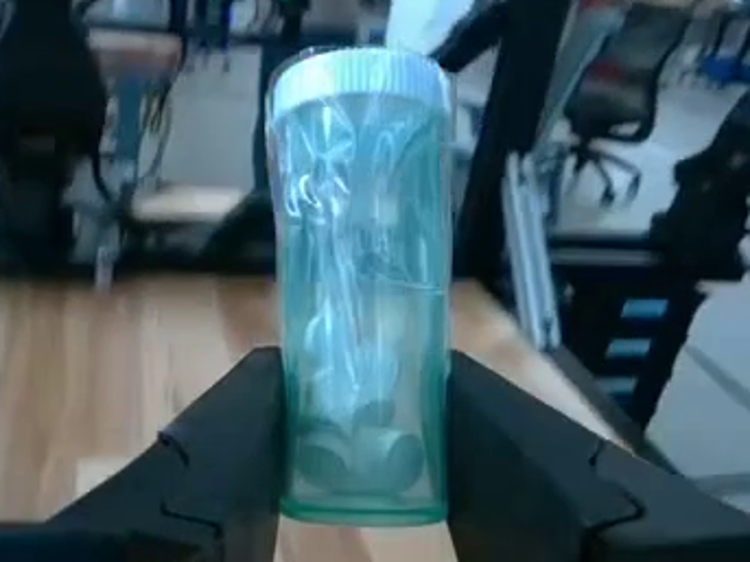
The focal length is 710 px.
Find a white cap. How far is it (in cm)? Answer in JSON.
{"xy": [350, 71], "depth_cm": 9.2}
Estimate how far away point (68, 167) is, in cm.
50.4
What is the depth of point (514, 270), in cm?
55.7
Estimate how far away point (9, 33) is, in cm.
44.3
